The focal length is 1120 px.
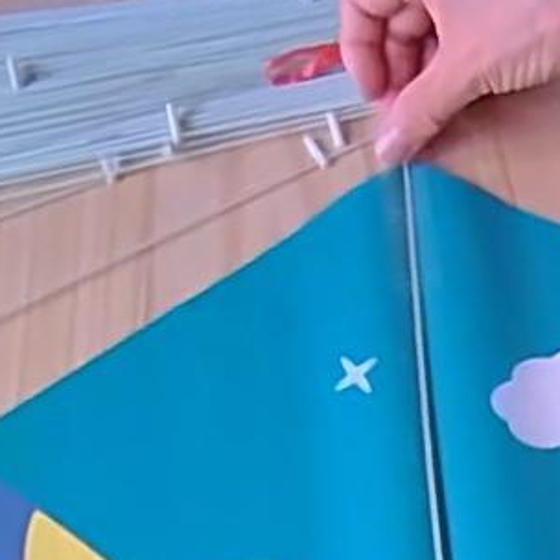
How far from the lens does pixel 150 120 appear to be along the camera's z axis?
1.563 ft

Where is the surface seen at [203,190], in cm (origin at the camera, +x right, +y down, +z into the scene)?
(-3.1, -3.6, 45.8)

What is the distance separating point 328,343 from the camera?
409 mm

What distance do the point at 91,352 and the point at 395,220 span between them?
0.125 meters

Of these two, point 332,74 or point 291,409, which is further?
point 332,74

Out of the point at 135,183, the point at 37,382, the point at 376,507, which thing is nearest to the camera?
the point at 376,507

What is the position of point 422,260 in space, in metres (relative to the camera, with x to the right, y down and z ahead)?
(0.054, -0.007, 0.421)

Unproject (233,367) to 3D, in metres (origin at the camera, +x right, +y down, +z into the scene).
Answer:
(-0.017, 0.031, 0.414)

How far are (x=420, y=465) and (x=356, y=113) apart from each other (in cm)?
15.8

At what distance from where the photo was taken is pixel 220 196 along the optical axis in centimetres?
45.5

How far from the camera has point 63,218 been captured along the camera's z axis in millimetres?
462

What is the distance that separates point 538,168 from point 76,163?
0.191 m

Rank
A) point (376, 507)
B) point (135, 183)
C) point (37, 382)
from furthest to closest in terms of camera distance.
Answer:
point (135, 183)
point (37, 382)
point (376, 507)

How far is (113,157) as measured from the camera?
0.470 m

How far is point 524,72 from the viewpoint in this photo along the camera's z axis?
394mm

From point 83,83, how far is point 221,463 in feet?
0.625

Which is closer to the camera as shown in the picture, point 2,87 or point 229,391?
point 229,391

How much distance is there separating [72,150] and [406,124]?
5.62 inches

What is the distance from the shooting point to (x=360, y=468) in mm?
387

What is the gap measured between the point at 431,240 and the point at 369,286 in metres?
0.031

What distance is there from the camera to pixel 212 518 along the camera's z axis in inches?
15.11

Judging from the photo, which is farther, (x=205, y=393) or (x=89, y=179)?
(x=89, y=179)

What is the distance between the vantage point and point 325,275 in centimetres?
42.7
